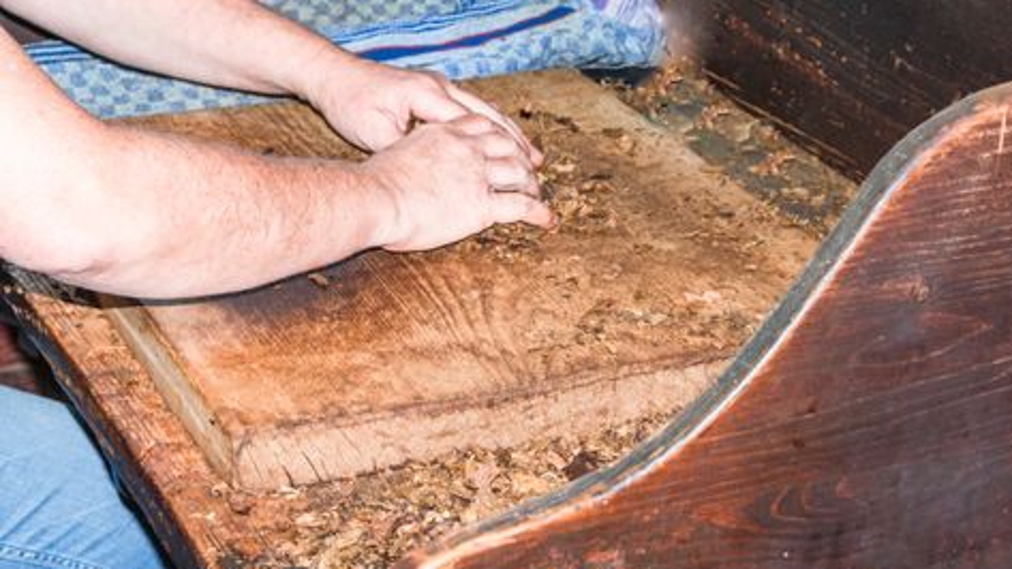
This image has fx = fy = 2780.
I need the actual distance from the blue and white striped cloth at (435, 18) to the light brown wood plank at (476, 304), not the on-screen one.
0.46 meters

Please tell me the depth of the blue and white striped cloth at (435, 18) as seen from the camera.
2.13 meters

